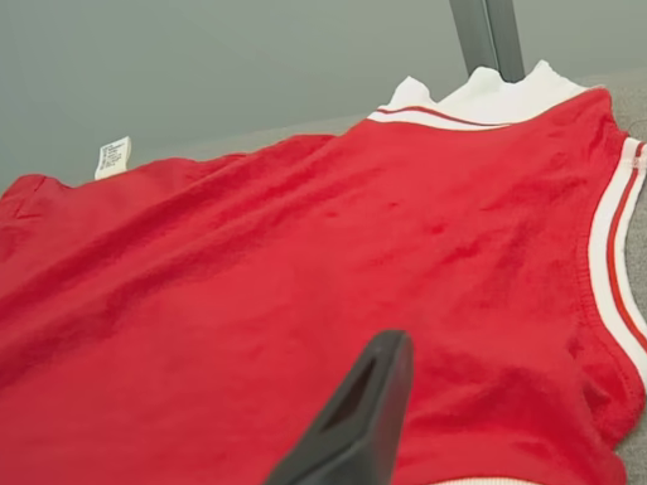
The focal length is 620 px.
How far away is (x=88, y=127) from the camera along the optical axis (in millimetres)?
908

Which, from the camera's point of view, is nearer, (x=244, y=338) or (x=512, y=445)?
(x=512, y=445)

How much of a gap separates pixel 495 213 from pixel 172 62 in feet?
2.085

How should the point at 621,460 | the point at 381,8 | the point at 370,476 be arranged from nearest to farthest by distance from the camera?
the point at 370,476 → the point at 621,460 → the point at 381,8

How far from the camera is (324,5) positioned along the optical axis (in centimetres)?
73.9

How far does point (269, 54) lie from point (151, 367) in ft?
1.902

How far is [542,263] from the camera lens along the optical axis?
0.236 meters

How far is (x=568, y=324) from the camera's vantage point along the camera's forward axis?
20.1cm

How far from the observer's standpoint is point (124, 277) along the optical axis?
31.4 cm

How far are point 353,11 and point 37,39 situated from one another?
0.367 metres

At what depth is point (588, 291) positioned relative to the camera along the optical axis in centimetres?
21.6

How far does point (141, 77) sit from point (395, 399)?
806 millimetres

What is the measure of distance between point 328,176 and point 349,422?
27.3 cm

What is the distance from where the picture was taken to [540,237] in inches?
9.92

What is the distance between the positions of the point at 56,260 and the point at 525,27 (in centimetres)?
53.3

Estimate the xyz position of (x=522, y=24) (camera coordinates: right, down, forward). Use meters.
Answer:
(0.212, -0.237, 0.682)

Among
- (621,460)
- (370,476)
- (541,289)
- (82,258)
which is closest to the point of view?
(370,476)

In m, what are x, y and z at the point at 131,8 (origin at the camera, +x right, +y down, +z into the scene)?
(-0.195, -0.248, 0.804)

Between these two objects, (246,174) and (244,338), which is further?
(246,174)

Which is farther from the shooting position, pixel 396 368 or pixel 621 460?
pixel 621 460

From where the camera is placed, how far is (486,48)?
0.704 metres

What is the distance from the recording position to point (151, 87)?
33.53 inches

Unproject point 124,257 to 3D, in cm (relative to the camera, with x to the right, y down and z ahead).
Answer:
(-9.5, 0.9, 35.2)
